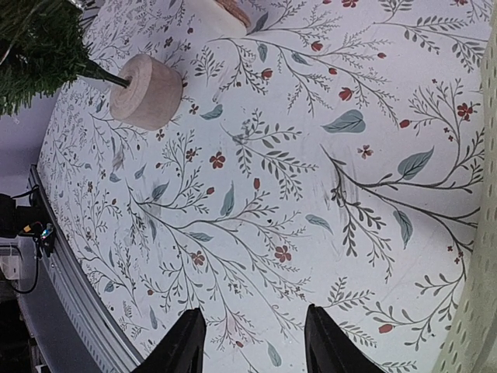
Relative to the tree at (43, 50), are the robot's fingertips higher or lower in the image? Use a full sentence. In the image, the robot's fingertips appear lower than the tree at (43, 50).
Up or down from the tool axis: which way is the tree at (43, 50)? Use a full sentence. In the tool frame, pointing straight at the tree at (43, 50) requires the gripper to move up.
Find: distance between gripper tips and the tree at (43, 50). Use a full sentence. The distance from the fingertips to the tree at (43, 50) is 233 millimeters.
